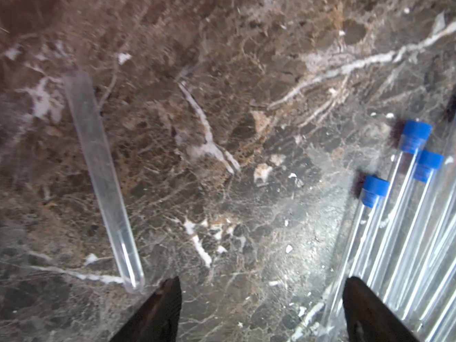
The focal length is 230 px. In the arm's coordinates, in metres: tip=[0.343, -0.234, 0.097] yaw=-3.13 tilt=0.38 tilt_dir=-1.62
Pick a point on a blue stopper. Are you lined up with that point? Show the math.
Blue stopper: at (415, 130)
Going straight down, the gripper lands at: (256, 217)
Offset right in the image ≈ 0.109 m
Offset up in the image ≈ 0.061 m
Image right, in the arm's axes = (cos(yaw), sin(yaw)) = (cos(-3.13), sin(-3.13)) = (-1.000, -0.012)
Image up, in the arm's axes = (-sin(yaw), cos(yaw)) = (0.012, -1.000)
Move = offset right × image right + offset up × image up = 0.109 × (-1.000, -0.012) + 0.061 × (0.012, -1.000) = (-0.108, -0.062) m
New position = tip + move = (0.343, -0.234) + (-0.108, -0.062) = (0.235, -0.296) m
Distance to move = √((-0.108)² + (-0.062)²) = 0.125 m
Lined up (within 0.02 m)? 0.125 ≥ 0.02, so no
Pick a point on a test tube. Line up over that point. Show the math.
Test tube: at (79, 88)
Going straight down, the gripper lands at: (256, 217)
Offset right in the image ≈ -0.122 m
Offset up in the image ≈ 0.089 m
Image right, in the arm's axes = (cos(yaw), sin(yaw)) = (cos(-3.13), sin(-3.13)) = (-1.000, -0.012)
Image up, in the arm's axes = (-sin(yaw), cos(yaw)) = (0.012, -1.000)
Move = offset right × image right + offset up × image up = -0.122 × (-1.000, -0.012) + 0.089 × (0.012, -1.000) = (0.123, -0.088) m
New position = tip + move = (0.343, -0.234) + (0.123, -0.088) = (0.466, -0.322) m
Distance to move = √(0.123² + (-0.088)²) = 0.151 m
Lined up already (within 0.02 m)? 0.151 ≥ 0.02, so no
